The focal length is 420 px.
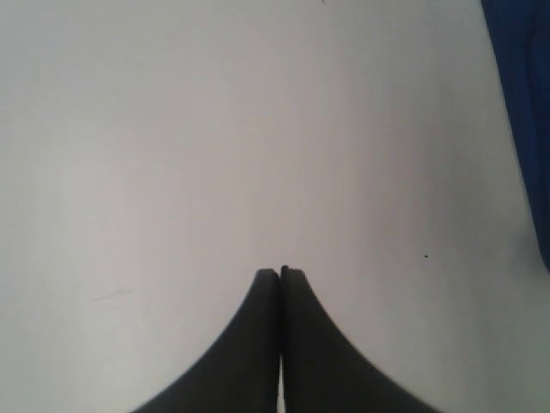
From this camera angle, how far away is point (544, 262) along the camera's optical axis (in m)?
0.287

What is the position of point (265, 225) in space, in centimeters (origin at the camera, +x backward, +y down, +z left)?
(-27.5, 2.5, 0.5)

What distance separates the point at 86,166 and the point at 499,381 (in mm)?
301

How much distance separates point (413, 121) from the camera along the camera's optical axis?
287mm

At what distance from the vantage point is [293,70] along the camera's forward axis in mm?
283

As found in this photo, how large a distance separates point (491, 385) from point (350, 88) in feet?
0.710

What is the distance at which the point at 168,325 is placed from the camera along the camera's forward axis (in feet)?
0.878

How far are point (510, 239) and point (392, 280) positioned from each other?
85 millimetres

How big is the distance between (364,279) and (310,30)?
0.555 ft

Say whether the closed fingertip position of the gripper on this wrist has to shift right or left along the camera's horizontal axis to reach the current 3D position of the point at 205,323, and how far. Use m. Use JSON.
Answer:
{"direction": "left", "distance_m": 0.045}

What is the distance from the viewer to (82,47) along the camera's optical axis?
27.4cm

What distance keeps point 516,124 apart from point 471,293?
0.117 metres

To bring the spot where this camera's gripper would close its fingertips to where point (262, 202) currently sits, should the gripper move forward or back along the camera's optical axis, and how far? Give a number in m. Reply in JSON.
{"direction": "forward", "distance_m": 0.157}

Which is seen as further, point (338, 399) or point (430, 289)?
point (430, 289)

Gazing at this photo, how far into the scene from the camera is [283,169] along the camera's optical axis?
0.279 m

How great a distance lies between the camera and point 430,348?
27.8 centimetres

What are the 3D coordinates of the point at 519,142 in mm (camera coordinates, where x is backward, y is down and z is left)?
(-289, -30, -166)

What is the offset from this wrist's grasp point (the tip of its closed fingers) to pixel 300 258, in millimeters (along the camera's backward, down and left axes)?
(-156, 14, -16)

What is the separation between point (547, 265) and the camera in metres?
0.286

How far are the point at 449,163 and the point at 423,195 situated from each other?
0.028 meters

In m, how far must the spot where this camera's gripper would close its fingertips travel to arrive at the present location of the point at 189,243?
0.162

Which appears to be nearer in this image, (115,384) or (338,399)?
(338,399)

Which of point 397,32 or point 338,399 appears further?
point 397,32

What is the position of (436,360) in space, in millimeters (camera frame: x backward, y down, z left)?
(-278, 112, -106)

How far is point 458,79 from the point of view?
0.956 feet
